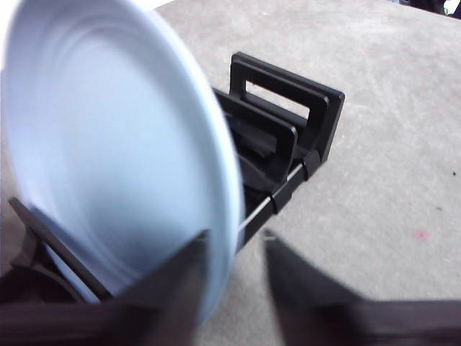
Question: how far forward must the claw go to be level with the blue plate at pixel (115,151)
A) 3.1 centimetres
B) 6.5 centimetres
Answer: B) 6.5 centimetres

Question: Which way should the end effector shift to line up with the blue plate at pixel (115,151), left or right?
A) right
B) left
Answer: B) left

